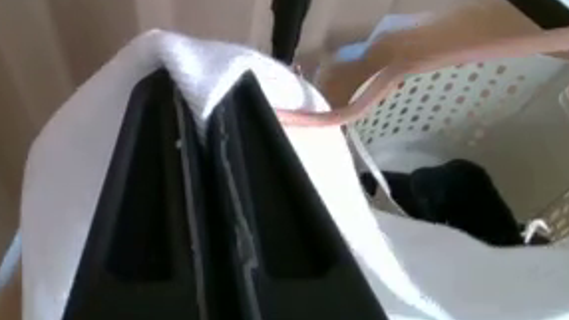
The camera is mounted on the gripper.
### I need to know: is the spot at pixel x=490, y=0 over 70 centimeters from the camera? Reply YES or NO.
YES

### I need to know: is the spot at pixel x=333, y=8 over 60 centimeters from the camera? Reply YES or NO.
YES

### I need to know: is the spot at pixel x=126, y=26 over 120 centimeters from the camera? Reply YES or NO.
NO

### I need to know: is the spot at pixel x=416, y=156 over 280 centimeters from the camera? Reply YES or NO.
NO

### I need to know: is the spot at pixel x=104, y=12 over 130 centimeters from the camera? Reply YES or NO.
NO

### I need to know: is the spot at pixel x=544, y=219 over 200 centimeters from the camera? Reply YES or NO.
NO

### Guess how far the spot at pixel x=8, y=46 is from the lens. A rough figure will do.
Looks like 77 centimeters.

